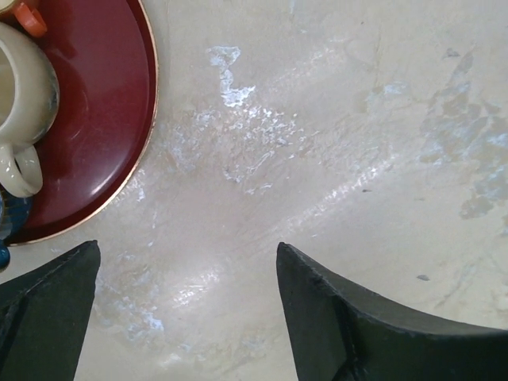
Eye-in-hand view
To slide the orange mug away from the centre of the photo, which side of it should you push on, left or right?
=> Right.
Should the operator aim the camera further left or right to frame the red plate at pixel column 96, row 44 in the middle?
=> Left.
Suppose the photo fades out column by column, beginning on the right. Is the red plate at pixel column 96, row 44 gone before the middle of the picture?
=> No.
